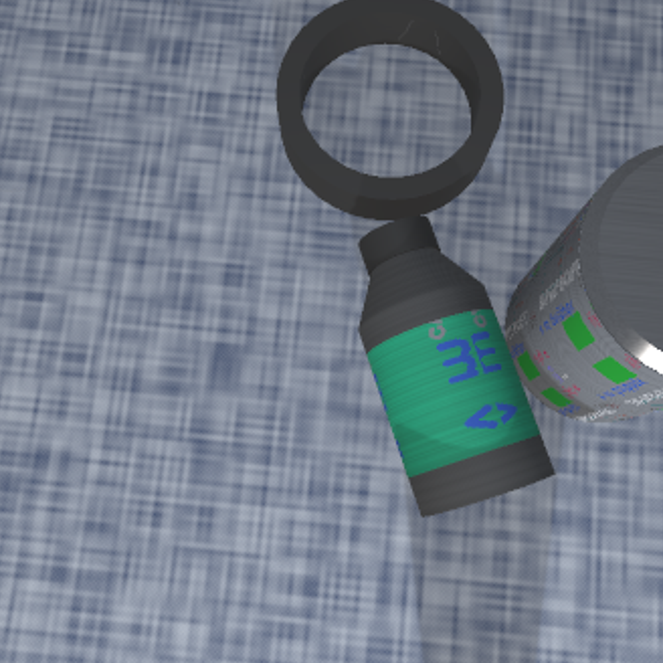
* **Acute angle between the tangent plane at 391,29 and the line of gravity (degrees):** 0
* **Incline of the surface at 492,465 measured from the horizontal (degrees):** 0
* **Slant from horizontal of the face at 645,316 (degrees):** 0
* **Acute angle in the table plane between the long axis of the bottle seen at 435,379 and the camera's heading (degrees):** 16
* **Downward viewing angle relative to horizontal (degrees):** 78
